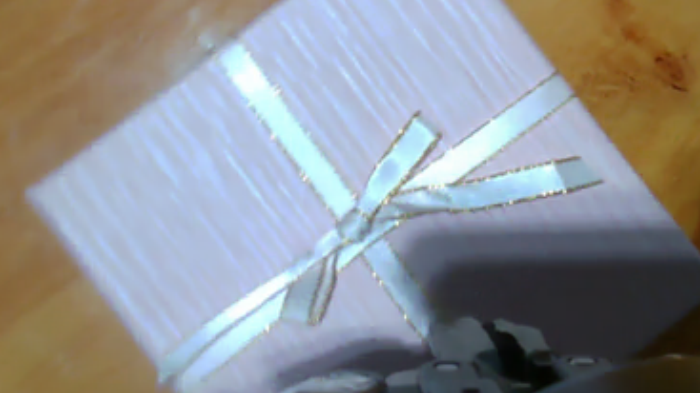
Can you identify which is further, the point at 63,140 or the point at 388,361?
the point at 63,140

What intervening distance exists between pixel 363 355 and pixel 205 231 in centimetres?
6.0

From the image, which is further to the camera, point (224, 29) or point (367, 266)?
point (224, 29)

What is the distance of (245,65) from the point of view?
0.26 m

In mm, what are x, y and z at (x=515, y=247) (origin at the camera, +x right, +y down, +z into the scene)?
(50, 15, 261)

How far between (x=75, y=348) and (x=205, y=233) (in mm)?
106

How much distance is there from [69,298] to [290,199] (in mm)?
121

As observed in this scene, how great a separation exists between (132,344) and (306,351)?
10.1cm

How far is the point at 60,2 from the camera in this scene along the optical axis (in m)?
0.33

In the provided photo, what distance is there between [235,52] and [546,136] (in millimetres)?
97

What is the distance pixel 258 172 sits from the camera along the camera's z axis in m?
0.26

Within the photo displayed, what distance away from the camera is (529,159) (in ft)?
0.85

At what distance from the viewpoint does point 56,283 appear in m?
0.33

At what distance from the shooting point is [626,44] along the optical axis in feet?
1.11

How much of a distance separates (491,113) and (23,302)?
192 millimetres

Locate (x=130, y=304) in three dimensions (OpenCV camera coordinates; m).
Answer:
(-0.065, 0.032, 0.258)

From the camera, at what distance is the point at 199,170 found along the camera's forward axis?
0.844ft

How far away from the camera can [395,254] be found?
0.852ft

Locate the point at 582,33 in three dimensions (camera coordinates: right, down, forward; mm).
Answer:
(91, -64, 336)

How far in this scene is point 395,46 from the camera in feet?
0.85

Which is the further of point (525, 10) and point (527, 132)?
point (525, 10)
